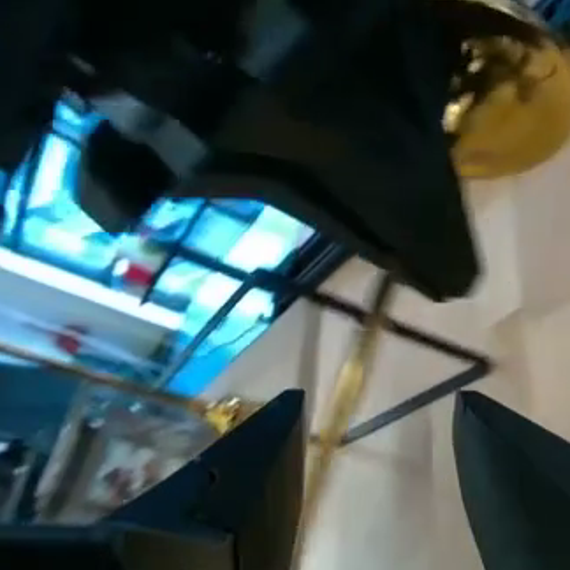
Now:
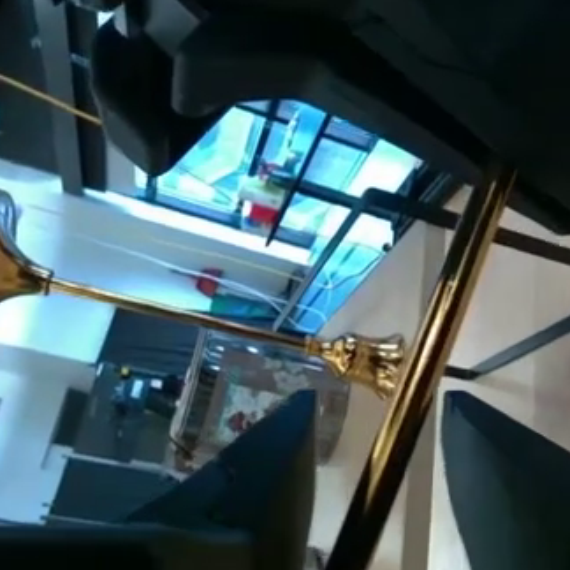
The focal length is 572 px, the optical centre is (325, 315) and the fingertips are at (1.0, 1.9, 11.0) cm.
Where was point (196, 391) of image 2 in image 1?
[76, 445]
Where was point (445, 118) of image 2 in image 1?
[361, 224]
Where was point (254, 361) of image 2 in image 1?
[136, 418]
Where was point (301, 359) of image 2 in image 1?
[182, 420]
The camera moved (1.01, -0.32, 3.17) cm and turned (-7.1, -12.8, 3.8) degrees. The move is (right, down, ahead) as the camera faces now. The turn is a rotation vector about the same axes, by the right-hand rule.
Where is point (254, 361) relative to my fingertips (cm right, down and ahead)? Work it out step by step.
In image 1: (136, 418)
Lens distortion: small
Corrected for the turn = (136, 418) rotated by (7.1, 12.8, -3.8) degrees = (276, 350)
Parallax in x = 276 - 254 = 22 px
Pixels from centre = 276 - 325 = -49 px
Depth = (focal length * move right - pixels from centre * move ahead) / parallax = (572 * 1.01 - (-49) * 3.17) / 22 = (577.72 - (-155.33)) / 22 = 733.05 / 22 = 33.3 cm
Right of the camera = (x - centre x) * depth / focal length = (254 - 325) * 33.3 / 572 = -4.1 cm
Down from the camera = (y - centre y) * depth / focal length = (361 - 315) * 33.3 / 572 = 2.7 cm
From the fingertips = (right, down, depth) - fingertips = (-4.1, 2.7, 33.3) - (1.0, 1.9, 11.0) = (-5.1, 0.8, 22.3) cm
Between the fingers? no
